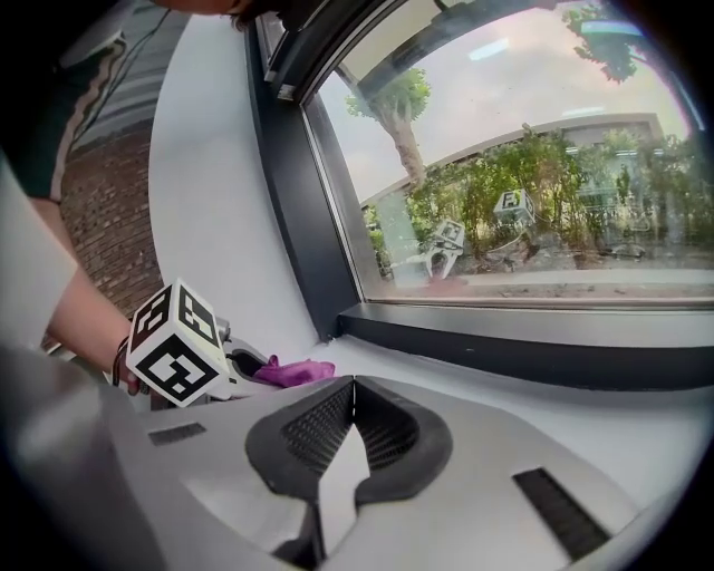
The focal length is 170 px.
### Please tell me the depth of pixel (201, 329) as seen from the camera. In mm, please. Format: JSON
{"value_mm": 114}

### pixel (446, 299) or pixel (354, 410) nearer to camera
Format: JSON
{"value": "pixel (354, 410)"}

### Estimate depth: pixel (422, 241). In mm, please. Format: JSON
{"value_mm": 275}

### I'd like the distance from the camera to pixel (416, 223). In mm, please. Format: JSON
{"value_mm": 270}

### How far back from the lens is pixel (322, 410)? In mm, please. Format: JSON
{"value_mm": 71}

### Tell me how far into the scene pixel (475, 182) sits, measured from the camera. In mm, please. Format: JSON
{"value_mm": 179}

